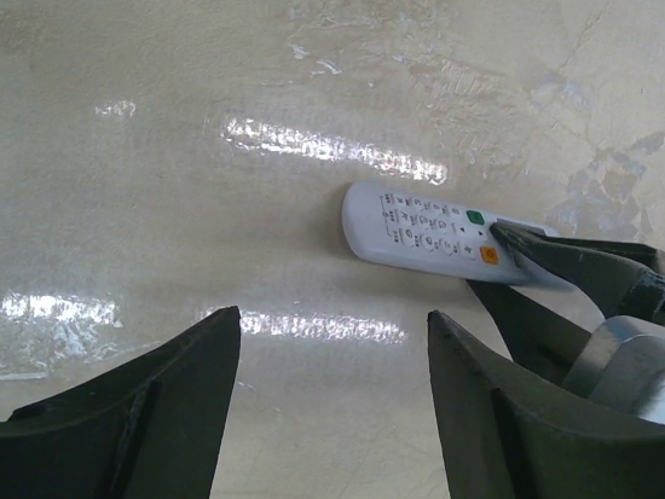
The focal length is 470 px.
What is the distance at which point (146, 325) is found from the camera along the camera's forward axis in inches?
8.92

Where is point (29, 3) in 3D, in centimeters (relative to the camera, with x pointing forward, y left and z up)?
(19.4, 12.3, 10.0)

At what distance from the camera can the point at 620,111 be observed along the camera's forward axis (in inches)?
11.61

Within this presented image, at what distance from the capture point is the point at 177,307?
0.753ft

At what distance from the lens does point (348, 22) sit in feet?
0.767

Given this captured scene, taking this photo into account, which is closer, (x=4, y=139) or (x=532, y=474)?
(x=532, y=474)

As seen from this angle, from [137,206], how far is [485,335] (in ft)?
0.686

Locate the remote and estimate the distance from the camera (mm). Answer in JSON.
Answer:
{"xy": [417, 232], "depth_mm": 237}

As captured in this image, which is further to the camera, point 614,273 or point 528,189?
point 528,189

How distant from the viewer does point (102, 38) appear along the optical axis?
0.204m

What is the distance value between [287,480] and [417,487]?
0.084 m

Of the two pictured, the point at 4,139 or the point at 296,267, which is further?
the point at 296,267

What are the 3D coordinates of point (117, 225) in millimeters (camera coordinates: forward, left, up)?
(217, 96, 11)

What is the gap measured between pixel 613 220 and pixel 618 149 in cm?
4.7

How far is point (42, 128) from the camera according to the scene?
0.202m

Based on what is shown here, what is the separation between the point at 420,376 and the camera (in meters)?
0.277

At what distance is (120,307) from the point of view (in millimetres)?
222

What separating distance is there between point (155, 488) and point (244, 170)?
0.164 meters
